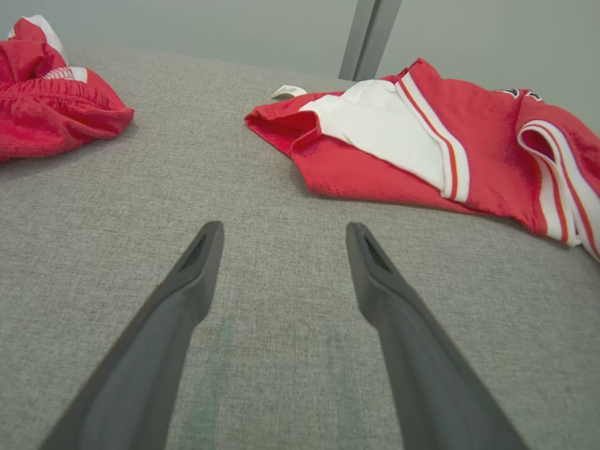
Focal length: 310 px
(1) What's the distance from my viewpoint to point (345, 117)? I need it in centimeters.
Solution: Point (345, 117) sits about 23.9 centimeters away.
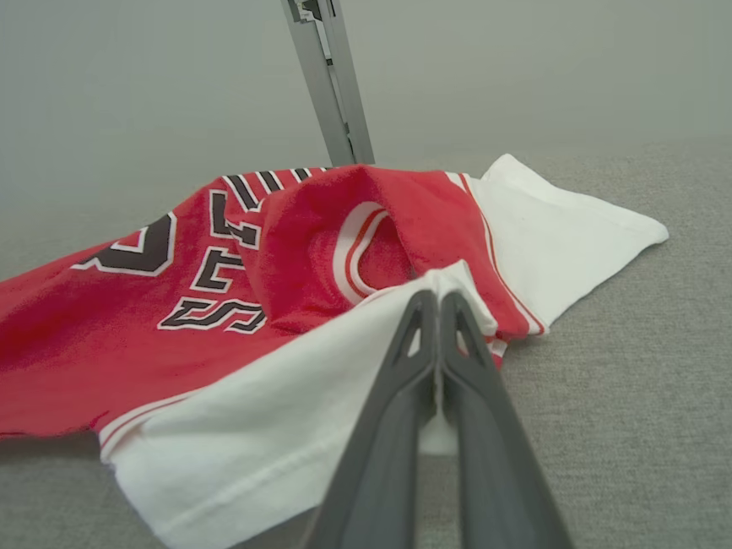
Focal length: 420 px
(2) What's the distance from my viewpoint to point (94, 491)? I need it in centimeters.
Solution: Point (94, 491) sits about 18.9 centimeters away.
